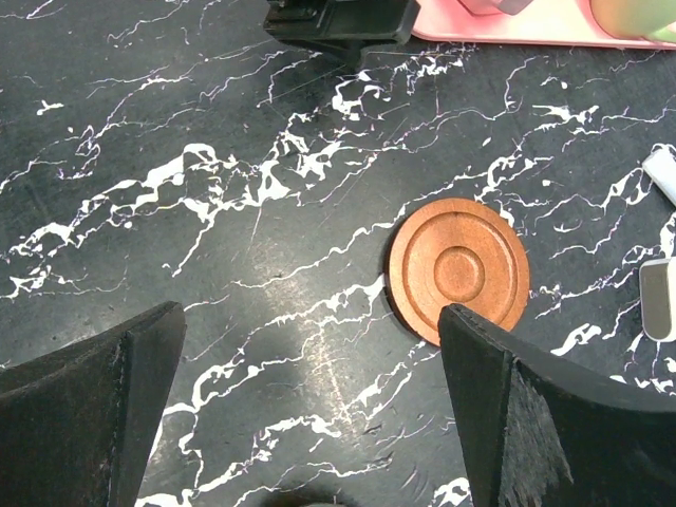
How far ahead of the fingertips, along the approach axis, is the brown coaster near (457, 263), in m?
0.127 m.
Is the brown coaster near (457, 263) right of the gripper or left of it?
Right.
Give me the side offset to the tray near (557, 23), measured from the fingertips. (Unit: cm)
Right: 20.3 cm.
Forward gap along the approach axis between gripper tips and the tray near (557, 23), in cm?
31.5 cm.
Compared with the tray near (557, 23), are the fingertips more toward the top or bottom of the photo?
Bottom.
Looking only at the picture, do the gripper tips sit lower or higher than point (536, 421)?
Higher.
